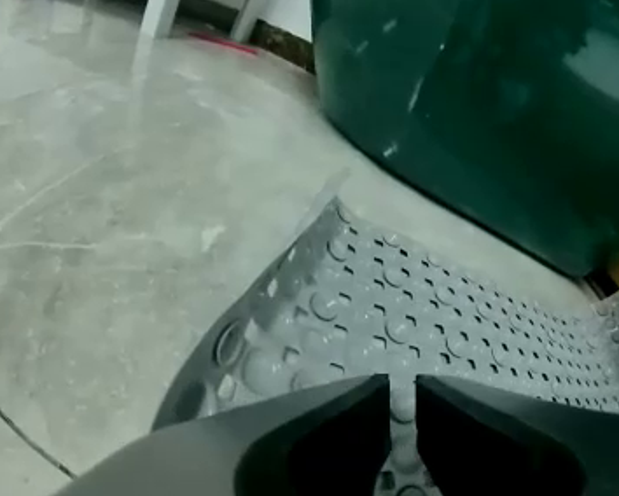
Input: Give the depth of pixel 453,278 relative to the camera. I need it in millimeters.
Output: Roughly 247 mm
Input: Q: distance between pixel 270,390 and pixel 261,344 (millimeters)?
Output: Roughly 27 mm
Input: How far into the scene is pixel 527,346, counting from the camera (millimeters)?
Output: Roughly 203 mm
